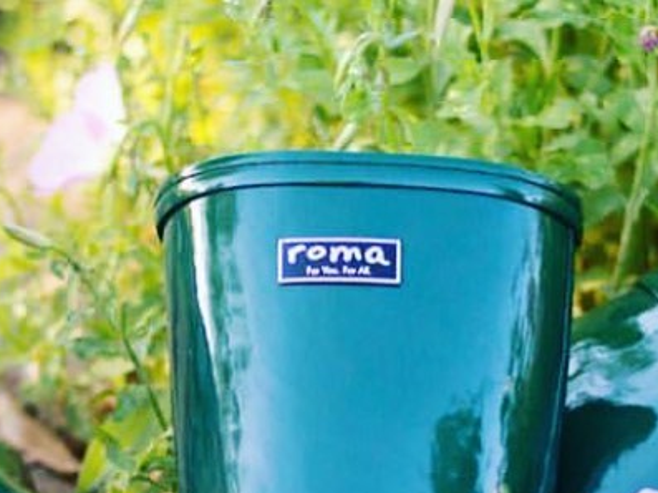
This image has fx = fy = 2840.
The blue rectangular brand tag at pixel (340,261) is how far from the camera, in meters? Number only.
0.896
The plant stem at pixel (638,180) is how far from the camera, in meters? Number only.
1.061
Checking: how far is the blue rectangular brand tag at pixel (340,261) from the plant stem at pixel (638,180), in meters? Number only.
0.207
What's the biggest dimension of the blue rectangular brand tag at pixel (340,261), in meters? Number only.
0.039
